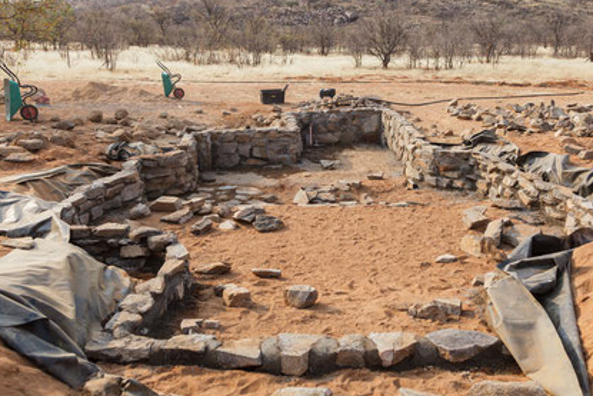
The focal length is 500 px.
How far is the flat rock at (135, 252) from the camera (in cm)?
534.8
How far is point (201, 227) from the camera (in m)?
6.234
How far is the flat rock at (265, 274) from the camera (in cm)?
500.4
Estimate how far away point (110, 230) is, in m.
5.344
